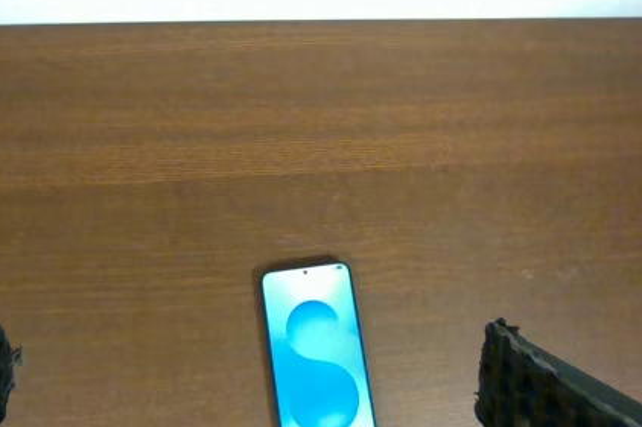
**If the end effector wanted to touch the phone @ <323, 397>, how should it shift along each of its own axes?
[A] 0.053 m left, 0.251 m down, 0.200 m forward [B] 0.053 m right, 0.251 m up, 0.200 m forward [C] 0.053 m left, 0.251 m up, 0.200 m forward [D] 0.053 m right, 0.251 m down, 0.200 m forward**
D

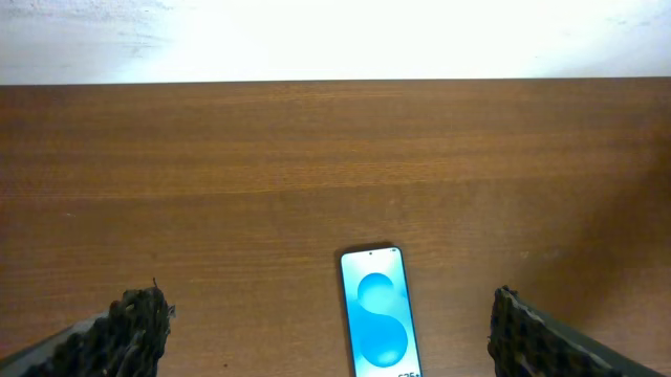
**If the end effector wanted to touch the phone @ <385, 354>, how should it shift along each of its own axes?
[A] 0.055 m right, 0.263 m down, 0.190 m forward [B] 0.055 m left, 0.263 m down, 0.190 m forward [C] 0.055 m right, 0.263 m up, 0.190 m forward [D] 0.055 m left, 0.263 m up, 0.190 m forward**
A

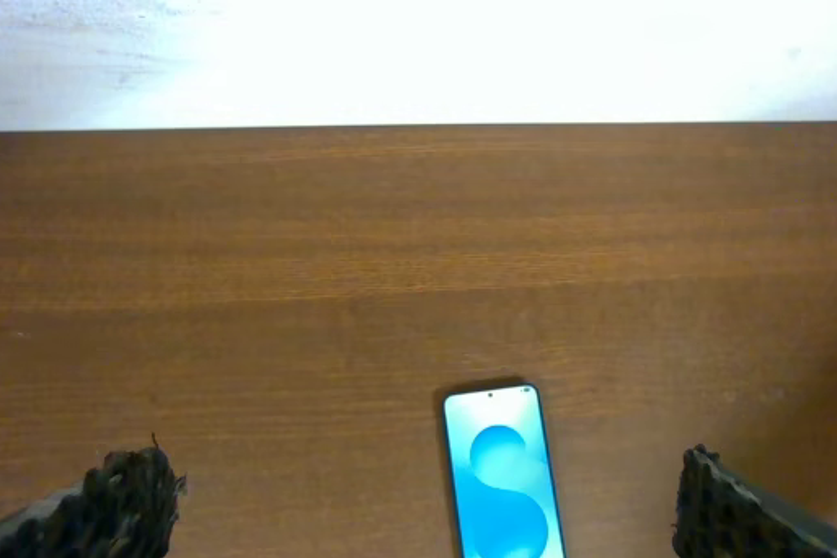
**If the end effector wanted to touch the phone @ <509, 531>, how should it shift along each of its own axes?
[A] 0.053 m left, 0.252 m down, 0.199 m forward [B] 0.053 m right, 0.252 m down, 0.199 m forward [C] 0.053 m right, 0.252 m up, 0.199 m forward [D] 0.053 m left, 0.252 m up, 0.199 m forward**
B

